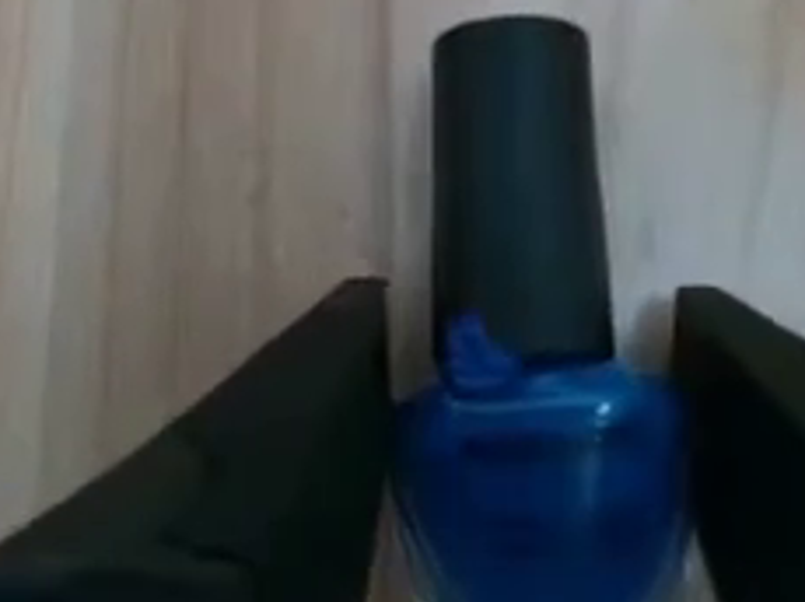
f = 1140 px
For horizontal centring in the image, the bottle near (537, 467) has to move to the left.
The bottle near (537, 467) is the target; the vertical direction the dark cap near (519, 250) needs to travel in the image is down.
